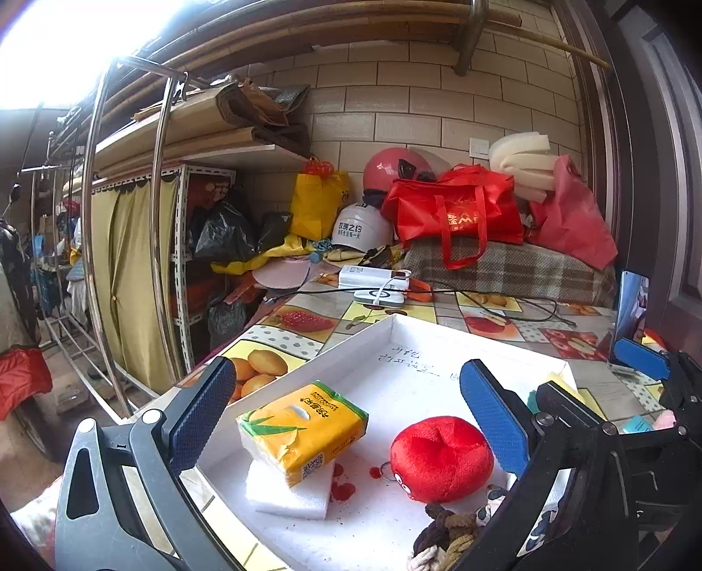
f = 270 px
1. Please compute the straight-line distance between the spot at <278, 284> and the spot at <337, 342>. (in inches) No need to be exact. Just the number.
20
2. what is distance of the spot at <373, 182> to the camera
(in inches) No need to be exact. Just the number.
33
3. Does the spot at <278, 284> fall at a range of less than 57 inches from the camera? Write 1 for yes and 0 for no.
1
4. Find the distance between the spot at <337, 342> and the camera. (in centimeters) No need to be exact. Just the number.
36
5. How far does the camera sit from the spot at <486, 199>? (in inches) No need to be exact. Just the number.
25
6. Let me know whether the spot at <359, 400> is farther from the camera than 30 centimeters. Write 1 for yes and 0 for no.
0
